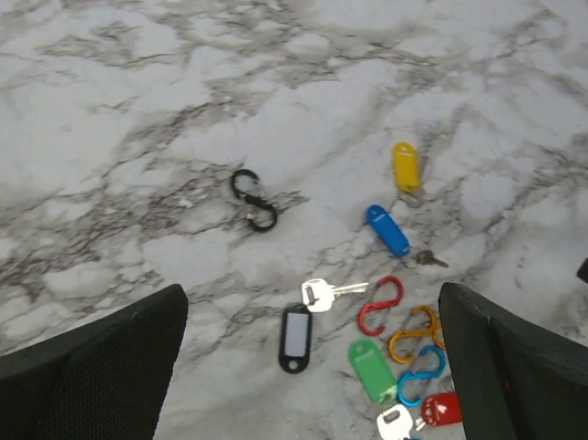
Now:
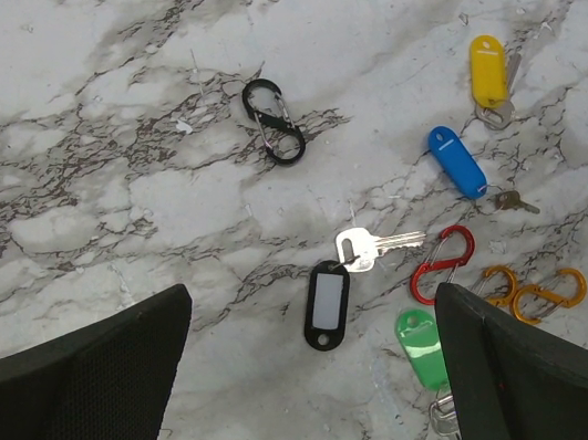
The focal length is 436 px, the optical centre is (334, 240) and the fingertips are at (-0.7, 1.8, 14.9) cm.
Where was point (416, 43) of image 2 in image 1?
[355, 146]
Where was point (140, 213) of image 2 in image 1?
[149, 267]
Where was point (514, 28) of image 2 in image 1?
[422, 137]
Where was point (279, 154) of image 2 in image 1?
[257, 223]
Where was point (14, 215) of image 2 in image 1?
[48, 268]
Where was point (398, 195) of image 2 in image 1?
[345, 254]
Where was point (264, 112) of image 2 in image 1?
[246, 192]
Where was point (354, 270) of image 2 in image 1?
[315, 310]
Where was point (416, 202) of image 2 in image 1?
[359, 259]
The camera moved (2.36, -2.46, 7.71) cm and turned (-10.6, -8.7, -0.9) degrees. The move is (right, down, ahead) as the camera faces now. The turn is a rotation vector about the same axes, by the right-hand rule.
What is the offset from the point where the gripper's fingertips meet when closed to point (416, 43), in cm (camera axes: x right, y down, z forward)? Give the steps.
Same point in image 1: (355, 146)
Lens distortion: small
With the camera's turn undone = (355, 146) rotated by (10.6, 8.7, 0.9) degrees = (428, 55)
Disparity in x = 428 - 416 = 12 px
Pixels from centre = 428 - 334 = 94 px
Depth = (focal length * move right - pixels from centre * move ahead) / disparity = (436 * 2.36 - 94 * 7.71) / 12 = (1028.96 - 724.74) / 12 = 304.22 / 12 = 25.4 cm
Right of the camera ~ 4.9 cm
Down from the camera ~ -11.6 cm
From the fingertips = (right, down, depth) - fingertips = (4.9, -11.6, 25.4) - (-0.7, 1.8, 14.9) = (5.6, -13.4, 10.5) cm
Between the fingers? no
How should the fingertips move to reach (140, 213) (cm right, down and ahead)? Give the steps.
Same point in image 1: (149, 267)
Lens distortion: small
With the camera's turn undone = (149, 267) rotated by (10.6, 8.7, 0.9) degrees = (222, 184)
Disparity in x = 222 - 140 = 82 px
Pixels from centre = 222 - 334 = -112 px
Depth = (focal length * move right - pixels from centre * move ahead) / disparity = (436 * 2.36 - (-112) * 7.71) / 82 = (1028.96 - (-863.52)) / 82 = 1892.48 / 82 = 23.1 cm
Right of the camera = (x - centre x) * depth / focal length = (140 - 334) * 23.1 / 436 = -10.3 cm
Down from the camera = (y - centre y) * depth / focal length = (213 - 240) * 23.1 / 436 = -1.4 cm
From the fingertips = (right, down, depth) - fingertips = (-10.3, -1.4, 23.1) - (-0.7, 1.8, 14.9) = (-9.6, -3.2, 8.2) cm
Between the fingers? no
